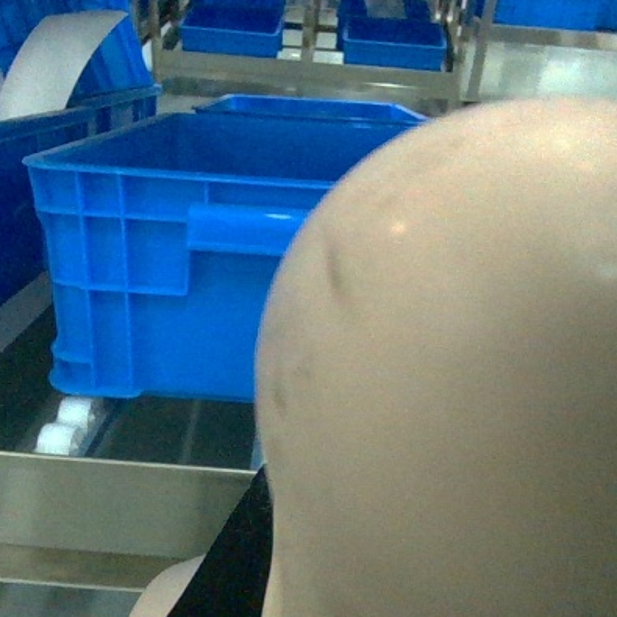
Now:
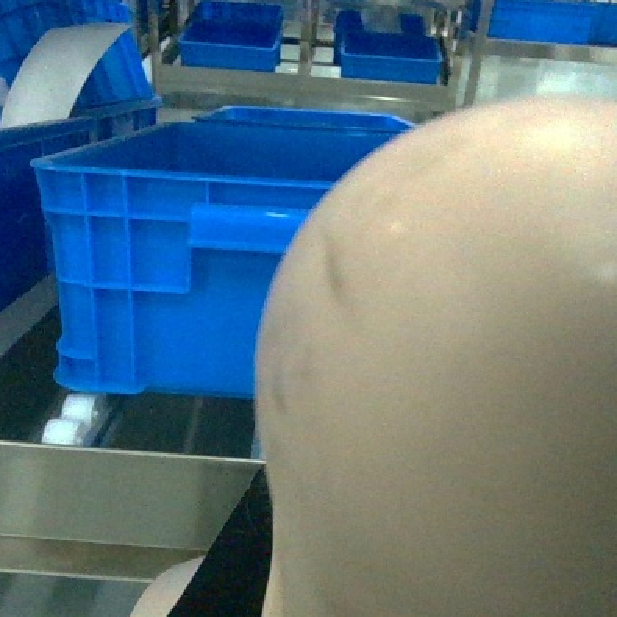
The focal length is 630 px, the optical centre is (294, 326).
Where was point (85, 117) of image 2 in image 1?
[82, 108]
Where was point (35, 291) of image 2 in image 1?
[30, 289]
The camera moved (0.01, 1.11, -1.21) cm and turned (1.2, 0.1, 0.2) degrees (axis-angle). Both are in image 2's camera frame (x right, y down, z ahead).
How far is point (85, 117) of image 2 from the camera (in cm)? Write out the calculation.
Same point in image 1: (82, 108)
Lens distortion: small
Corrected for the turn = (82, 108) rotated by (-1.2, -0.1, -0.2) degrees = (82, 123)
Shift in y = 123 - 117 = 6 px, too small to triangulate
Estimated depth ~ 71.6 cm
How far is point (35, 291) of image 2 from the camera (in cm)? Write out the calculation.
Same point in image 1: (30, 289)
Lens distortion: small
Corrected for the turn = (30, 289) rotated by (-1.2, -0.1, -0.2) degrees = (29, 303)
Shift in y = 303 - 291 = 12 px
Pixels from centre = 303 - 326 = -23 px
Depth = (focal length * move down - pixels from centre * move ahead) / shift = (630 * 1.11 - (-23) * (-1.21)) / 12 = (699.3 - 27.83) / 12 = 671.47 / 12 = 56.0 cm
